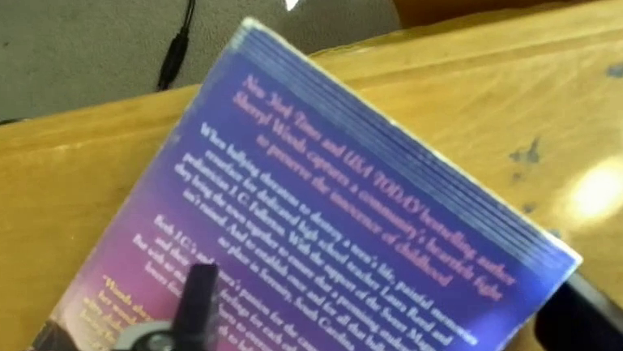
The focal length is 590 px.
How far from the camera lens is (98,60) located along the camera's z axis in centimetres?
103.8

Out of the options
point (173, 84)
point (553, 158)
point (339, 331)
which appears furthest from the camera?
point (173, 84)

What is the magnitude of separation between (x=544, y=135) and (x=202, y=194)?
3.83 inches

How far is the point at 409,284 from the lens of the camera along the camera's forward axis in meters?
0.151

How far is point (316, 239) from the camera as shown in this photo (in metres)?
0.156

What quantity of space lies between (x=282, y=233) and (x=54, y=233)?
0.097 m

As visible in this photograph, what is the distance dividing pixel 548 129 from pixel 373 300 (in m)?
0.071

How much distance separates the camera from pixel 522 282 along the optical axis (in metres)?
0.146

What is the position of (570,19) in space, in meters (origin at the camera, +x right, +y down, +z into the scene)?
(0.073, -0.044, 0.180)

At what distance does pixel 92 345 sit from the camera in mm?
166

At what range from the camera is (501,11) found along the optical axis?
1.590ft

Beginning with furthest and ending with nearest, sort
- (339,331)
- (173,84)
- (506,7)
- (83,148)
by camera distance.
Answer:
(173,84) → (506,7) → (83,148) → (339,331)

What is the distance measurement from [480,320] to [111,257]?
3.98 inches

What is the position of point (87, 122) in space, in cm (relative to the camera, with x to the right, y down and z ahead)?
(-8.0, -1.9, 20.8)

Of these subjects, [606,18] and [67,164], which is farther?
[67,164]

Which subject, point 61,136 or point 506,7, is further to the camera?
point 506,7

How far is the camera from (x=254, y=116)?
0.159m

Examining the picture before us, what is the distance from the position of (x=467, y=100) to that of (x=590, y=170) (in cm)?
3.9

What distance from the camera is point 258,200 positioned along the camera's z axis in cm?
15.8

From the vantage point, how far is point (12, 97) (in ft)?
3.533

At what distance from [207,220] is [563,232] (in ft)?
0.327

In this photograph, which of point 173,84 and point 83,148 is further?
point 173,84

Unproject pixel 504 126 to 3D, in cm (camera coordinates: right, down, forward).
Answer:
(5.5, -1.4, 17.7)
